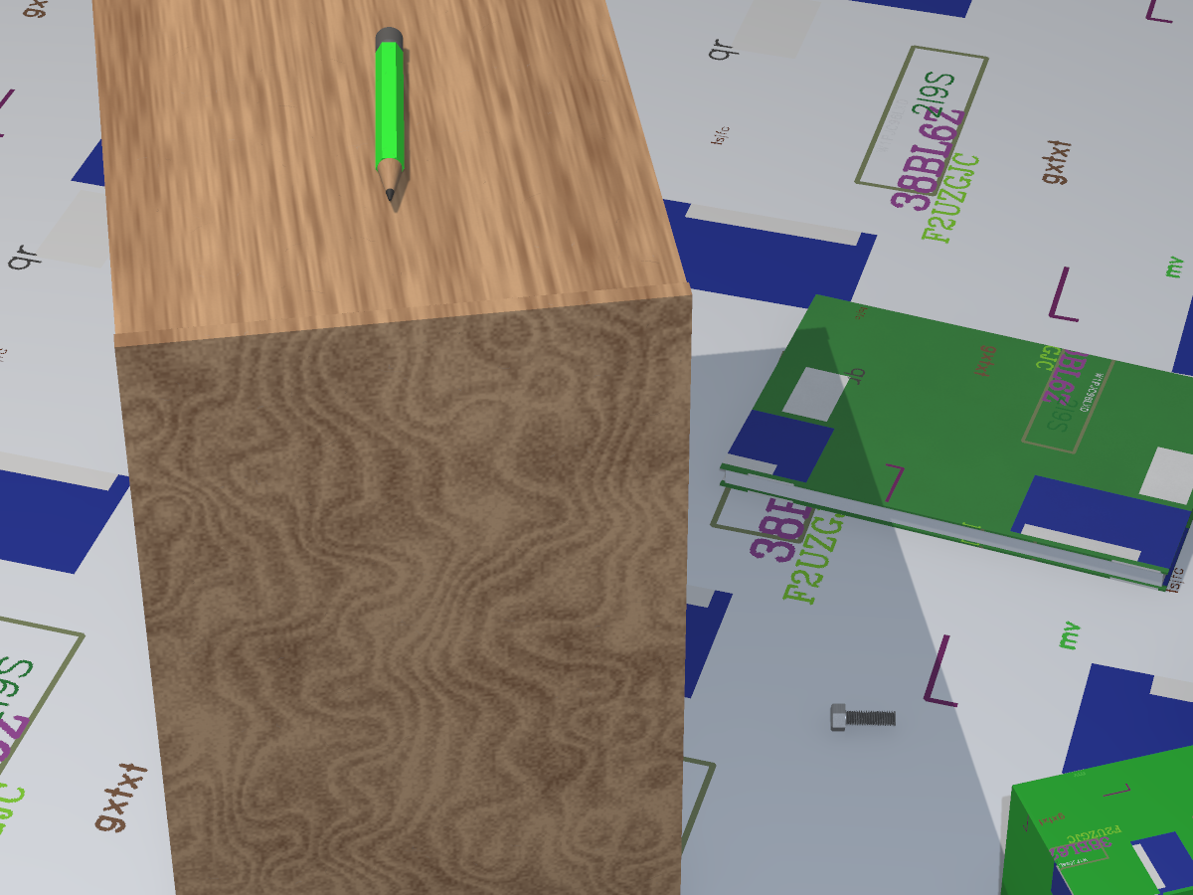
camera depth of the pencil at (389, 108) (m) = 1.134
the bolt at (858, 717) range from camera (m) = 1.305
dist the bolt at (858, 717) to point (40, 515) (m) = 0.349
point (127, 510) camera range (m) = 1.409
